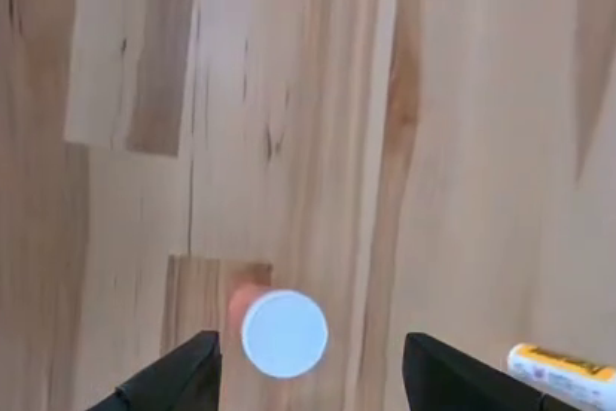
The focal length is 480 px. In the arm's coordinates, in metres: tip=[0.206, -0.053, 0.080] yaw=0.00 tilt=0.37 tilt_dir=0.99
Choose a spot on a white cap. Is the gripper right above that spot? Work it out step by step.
White cap: pixel (283, 334)
Where the gripper would land: (271, 319)
Gap right in the picture ≈ 0.004 m
Gap up in the picture ≈ -0.006 m
Picture right, in the arm's axes = (cos(yaw), sin(yaw)) = (cos(0.00), sin(0.00)) = (1.000, 0.000)
Picture up, in the arm's axes = (-sin(yaw), cos(yaw)) = (0.000, 1.000)
Move = gap right × picture right + gap up × picture up = 0.004 × (1.000, 0.000) + (-0.006) × (0.000, 1.000) = (0.004, -0.006) m
Target = tip + move = (0.206, -0.053) + (0.004, -0.006) = (0.210, -0.059) m
Distance to move = √(0.004² + (-0.006)²) = 0.007 m
Lined up (within 0.02 m)? 0.007 < 0.02, so yes
